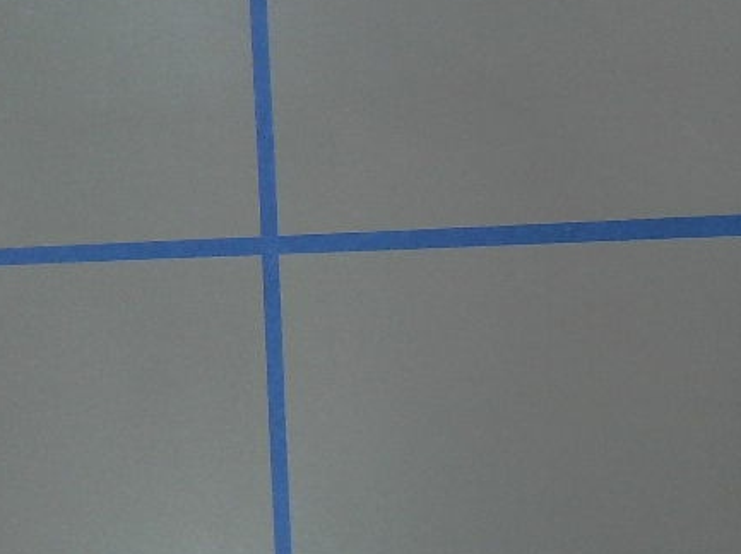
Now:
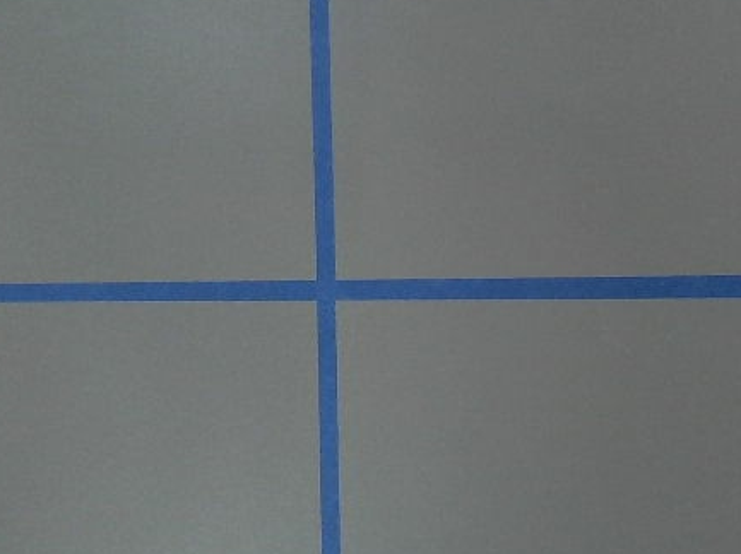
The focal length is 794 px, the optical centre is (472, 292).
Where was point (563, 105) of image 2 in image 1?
[476, 70]
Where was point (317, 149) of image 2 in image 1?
[259, 117]
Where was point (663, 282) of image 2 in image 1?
[568, 228]
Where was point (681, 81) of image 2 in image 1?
[580, 46]
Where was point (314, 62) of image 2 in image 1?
[254, 38]
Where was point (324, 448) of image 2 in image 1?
[271, 390]
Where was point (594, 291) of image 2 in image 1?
[508, 238]
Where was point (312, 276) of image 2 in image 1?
[257, 233]
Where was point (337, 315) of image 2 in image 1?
[280, 268]
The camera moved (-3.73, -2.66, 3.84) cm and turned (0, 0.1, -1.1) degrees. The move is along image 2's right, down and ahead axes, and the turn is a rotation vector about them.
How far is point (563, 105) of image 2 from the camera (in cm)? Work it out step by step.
In image 1: (476, 70)
Lens distortion: small
Without the rotation = (476, 70) rotated by (0, -0.1, 1.1) degrees = (479, 70)
Disparity in x = 479 − 563 = -84 px
Pixels from centre = 479 − 472 = 7 px
Depth = (focal length × move right − pixels from centre × move ahead) / disparity = (794 × (-3.73) − 7 × 3.84) / (-84) = (-2961.62 − 26.88) / (-84) = -2988.5 / (-84) = 35.6 cm
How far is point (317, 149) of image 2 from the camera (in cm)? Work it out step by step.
In image 1: (259, 117)
Lens distortion: small
Without the rotation = (259, 117) rotated by (0, -0.1, 1.1) degrees = (261, 113)
Disparity in x = 261 − 317 = -56 px
Pixels from centre = 261 − 472 = -211 px
Depth = (focal length × move right − pixels from centre × move ahead) / disparity = (794 × (-3.73) − (-211) × 3.84) / (-56) = (-2961.62 − (-810.24)) / (-56) = -2151.38 / (-56) = 38.4 cm
